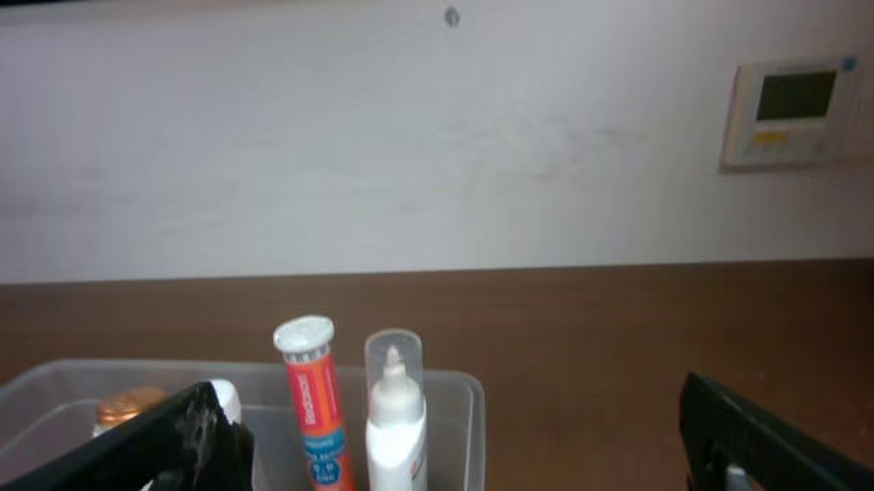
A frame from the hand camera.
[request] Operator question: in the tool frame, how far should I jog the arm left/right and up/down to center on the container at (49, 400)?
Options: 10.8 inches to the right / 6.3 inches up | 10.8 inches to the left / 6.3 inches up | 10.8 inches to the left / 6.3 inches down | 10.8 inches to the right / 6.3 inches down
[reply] 10.8 inches to the left / 6.3 inches down
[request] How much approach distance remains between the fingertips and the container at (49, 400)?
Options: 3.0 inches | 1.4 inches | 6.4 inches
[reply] 6.4 inches
